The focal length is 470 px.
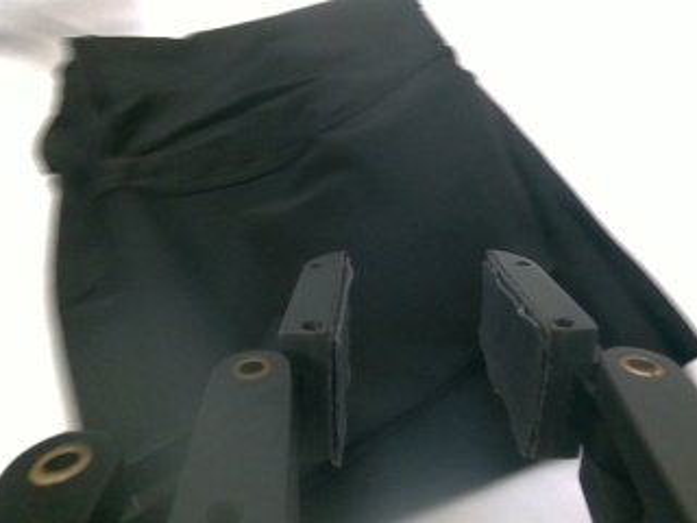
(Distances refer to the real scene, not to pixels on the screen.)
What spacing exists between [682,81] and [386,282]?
192mm

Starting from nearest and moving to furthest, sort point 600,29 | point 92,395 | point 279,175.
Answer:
point 92,395 → point 279,175 → point 600,29

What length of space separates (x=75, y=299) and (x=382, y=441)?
0.426 feet

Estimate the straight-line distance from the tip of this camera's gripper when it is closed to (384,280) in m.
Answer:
0.053

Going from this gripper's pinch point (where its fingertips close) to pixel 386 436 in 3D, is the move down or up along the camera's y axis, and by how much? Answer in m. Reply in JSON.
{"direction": "down", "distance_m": 0.038}

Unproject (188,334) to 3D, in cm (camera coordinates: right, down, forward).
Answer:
(-5.5, 2.5, 16.6)

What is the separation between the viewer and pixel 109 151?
8.72 inches

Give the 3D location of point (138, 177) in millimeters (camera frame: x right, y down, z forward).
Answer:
(-90, -36, 207)

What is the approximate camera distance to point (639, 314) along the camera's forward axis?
0.144 metres

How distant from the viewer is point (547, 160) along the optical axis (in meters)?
0.192

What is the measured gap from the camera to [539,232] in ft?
0.553

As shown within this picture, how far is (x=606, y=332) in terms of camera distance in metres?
0.144

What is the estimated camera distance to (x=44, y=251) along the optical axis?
0.206 m

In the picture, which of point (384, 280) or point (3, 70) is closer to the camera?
point (384, 280)

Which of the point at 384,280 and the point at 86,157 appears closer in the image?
the point at 384,280

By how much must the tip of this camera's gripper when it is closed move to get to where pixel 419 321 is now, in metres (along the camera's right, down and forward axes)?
(0.008, 0.011, 0.041)

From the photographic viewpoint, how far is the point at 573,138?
212 millimetres

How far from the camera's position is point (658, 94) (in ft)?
0.729

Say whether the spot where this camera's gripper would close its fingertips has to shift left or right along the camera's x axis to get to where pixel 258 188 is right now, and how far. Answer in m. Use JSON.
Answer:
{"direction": "left", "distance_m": 0.052}

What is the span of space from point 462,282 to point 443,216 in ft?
0.094

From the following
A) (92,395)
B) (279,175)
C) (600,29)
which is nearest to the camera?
(92,395)

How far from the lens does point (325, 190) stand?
18.9cm

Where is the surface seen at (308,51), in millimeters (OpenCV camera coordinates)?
(-20, -108, 243)

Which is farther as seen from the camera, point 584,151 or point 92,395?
point 584,151

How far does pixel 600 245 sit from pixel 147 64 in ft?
0.789

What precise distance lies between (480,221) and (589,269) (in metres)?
0.041

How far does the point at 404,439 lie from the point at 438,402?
0.049ft
